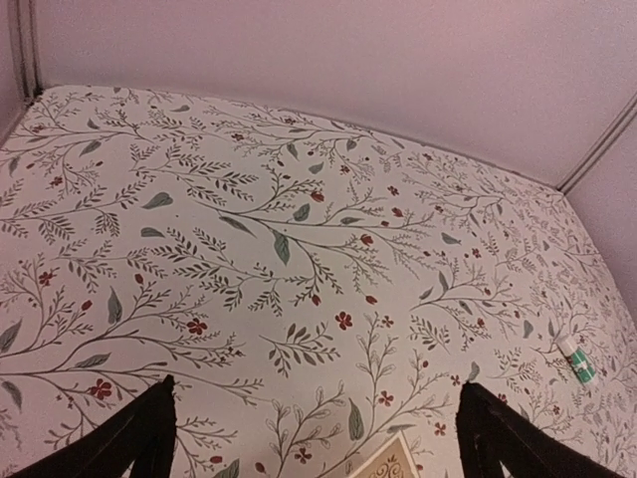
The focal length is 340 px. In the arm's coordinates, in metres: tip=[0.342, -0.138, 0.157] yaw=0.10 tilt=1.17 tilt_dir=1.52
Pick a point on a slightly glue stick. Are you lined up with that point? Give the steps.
Slightly glue stick: at (575, 358)
Where the gripper would land if it went straight down: (242, 440)
Error right in the image: about 0.421 m
Error up in the image: about 0.073 m
Image right, in the arm's axes = (cos(yaw), sin(yaw)) = (cos(0.10), sin(0.10)) = (0.995, 0.100)
Image up, in the arm's axes = (-sin(yaw), cos(yaw)) = (-0.100, 0.995)
Move = error right * image right + error up * image up = 0.421 * (0.995, 0.100) + 0.073 * (-0.100, 0.995) = (0.412, 0.115) m
Target = tip + move = (0.342, -0.138) + (0.412, 0.115) = (0.754, -0.023) m
Distance to move = sqrt(0.412^2 + 0.115^2) = 0.428 m
Lined up (within 0.02 m)? 0.428 >= 0.02, so no
